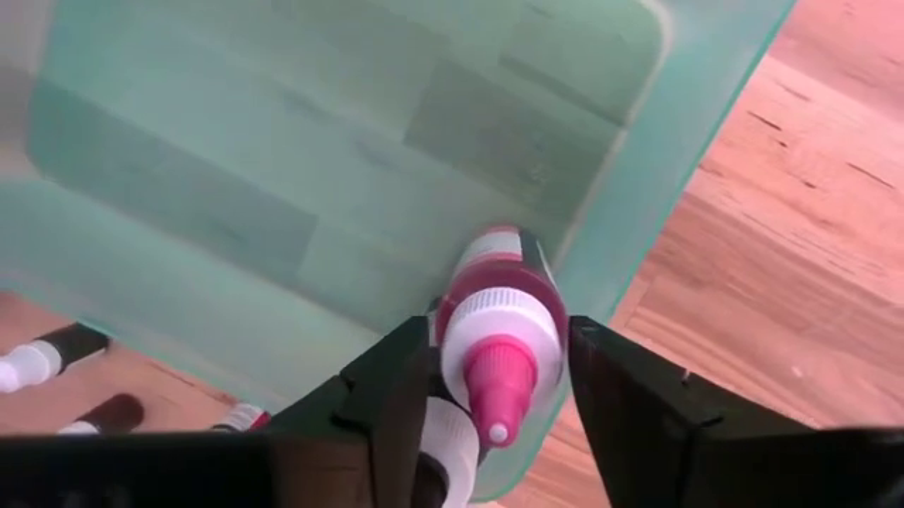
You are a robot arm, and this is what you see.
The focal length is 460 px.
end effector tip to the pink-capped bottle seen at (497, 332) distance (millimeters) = 6
